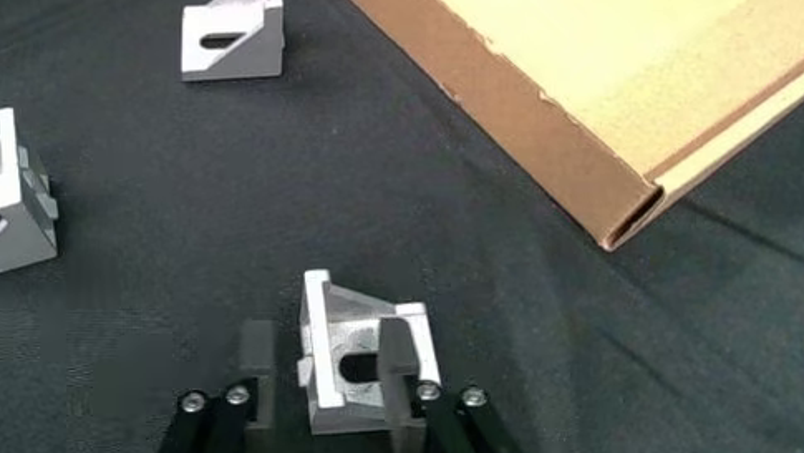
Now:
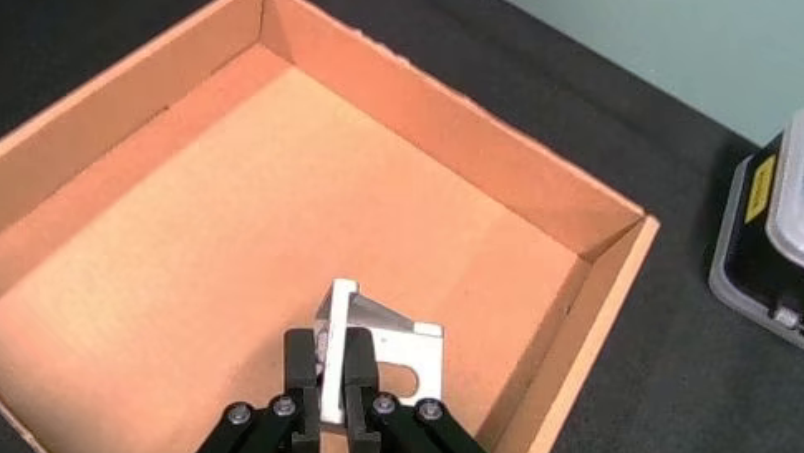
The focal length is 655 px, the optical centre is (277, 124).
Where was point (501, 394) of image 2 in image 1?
[778, 80]
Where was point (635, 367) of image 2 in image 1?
out of view
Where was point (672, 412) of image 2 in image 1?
out of view
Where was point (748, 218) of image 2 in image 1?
out of view
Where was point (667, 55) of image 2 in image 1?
out of view
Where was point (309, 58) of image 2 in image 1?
out of view
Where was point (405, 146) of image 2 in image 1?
out of view
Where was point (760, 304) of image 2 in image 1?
out of view
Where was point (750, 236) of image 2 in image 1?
out of view
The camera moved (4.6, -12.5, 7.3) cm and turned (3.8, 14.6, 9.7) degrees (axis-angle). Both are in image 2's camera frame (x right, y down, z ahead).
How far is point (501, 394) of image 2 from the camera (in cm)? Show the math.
Match in image 1: (778, 80)
Lens distortion: small
Corrected for the turn = (778, 80) rotated by (-3.8, -14.6, -9.7) degrees = (543, 68)
Parallax in y = 68 - 394 = -326 px
Pixels from centre = 68 - 124 = -56 px
Depth = (focal length * move down - pixels from centre * move ahead) / parallax = (655 * (-12.5) - (-56) * 7.3) / (-326) = (-8187.5 - (-408.8)) / (-326) = -7778.7 / (-326) = 23.9 cm
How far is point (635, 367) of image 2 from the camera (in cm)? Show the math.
Match in image 1: out of view, so can't triangulate
Depth ≈ 25.2 cm
